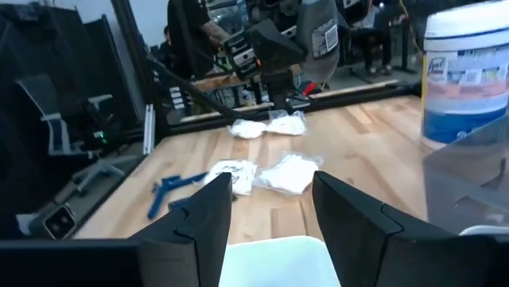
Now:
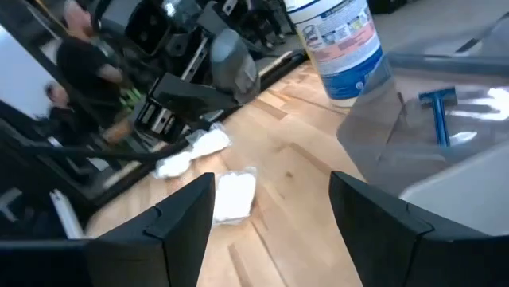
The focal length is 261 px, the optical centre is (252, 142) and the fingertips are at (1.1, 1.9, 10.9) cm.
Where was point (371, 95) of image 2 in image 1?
[467, 149]
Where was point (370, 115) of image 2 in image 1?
[456, 166]
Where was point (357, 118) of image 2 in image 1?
[441, 163]
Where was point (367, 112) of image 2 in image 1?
[454, 162]
